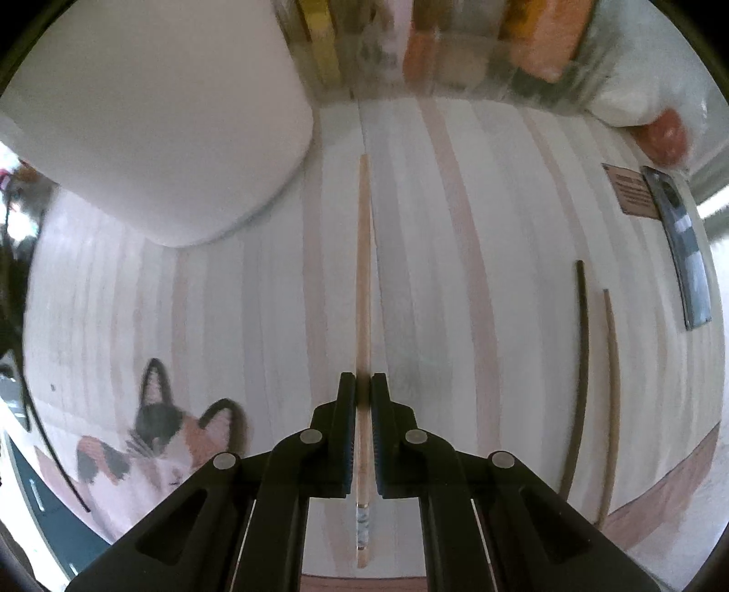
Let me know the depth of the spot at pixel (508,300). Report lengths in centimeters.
13.5 cm

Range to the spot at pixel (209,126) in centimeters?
10.2 cm

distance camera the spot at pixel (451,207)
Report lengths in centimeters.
14.7 cm

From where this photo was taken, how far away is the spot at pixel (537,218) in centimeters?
14.1 cm

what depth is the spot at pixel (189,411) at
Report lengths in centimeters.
14.3 cm

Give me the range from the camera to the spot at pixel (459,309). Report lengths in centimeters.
13.7 cm

